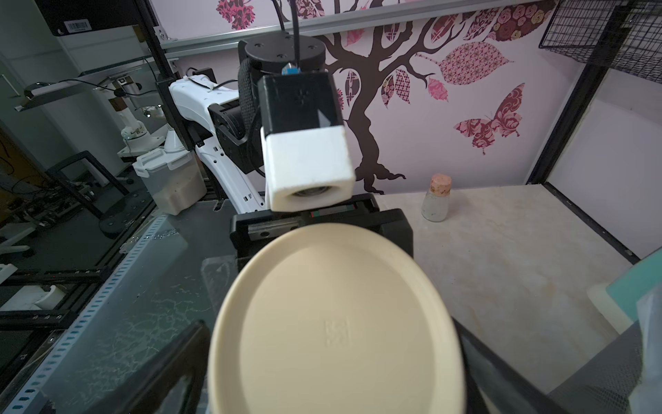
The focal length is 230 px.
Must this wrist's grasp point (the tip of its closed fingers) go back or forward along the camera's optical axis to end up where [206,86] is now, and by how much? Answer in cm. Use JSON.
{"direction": "forward", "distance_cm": 26.2}

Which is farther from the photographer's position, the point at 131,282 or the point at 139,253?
the point at 139,253

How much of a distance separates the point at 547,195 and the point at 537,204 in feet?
0.175

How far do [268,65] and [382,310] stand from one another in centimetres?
15.8

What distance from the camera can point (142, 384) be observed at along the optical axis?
0.064 meters

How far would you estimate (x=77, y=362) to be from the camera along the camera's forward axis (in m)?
0.455

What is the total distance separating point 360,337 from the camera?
80 millimetres

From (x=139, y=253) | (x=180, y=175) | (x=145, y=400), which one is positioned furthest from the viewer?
(x=180, y=175)

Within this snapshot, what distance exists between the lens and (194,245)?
65.7 cm

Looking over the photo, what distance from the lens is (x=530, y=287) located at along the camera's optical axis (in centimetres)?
47.1

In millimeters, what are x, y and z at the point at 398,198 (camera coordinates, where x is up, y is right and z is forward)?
(3, 233, 712)

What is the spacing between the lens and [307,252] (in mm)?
97

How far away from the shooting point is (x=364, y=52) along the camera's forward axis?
56.1cm

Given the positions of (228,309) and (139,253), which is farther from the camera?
(139,253)

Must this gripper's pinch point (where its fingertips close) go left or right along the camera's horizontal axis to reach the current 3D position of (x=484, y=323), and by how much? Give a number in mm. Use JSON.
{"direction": "right", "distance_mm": 300}

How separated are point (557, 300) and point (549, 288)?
0.024 meters

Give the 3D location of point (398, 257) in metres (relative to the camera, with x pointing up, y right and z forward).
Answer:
(-0.022, 0.031, 0.095)

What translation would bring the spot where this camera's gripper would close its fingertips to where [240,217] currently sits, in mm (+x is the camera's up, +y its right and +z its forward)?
(39, -57, 62)

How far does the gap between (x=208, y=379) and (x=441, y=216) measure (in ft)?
2.123

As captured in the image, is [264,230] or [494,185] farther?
[494,185]

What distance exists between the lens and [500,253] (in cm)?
53.5

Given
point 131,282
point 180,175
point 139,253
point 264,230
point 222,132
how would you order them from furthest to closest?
point 180,175 → point 139,253 → point 131,282 → point 222,132 → point 264,230

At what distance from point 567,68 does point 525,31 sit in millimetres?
151

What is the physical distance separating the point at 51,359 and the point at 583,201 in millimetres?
1266

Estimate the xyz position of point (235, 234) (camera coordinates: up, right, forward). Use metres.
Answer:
(-0.022, -0.058, 0.153)

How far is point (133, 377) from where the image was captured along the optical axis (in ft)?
0.219

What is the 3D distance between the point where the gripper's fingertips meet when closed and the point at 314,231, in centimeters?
3.8
